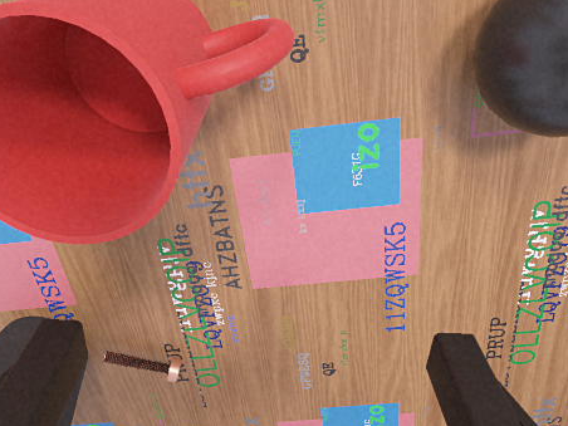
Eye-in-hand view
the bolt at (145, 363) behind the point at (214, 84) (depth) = 17 cm.
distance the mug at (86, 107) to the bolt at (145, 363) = 17 cm.
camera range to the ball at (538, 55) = 17 cm.
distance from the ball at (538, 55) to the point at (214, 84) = 11 cm.
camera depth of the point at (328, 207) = 27 cm.
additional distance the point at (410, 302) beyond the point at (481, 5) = 8 cm.
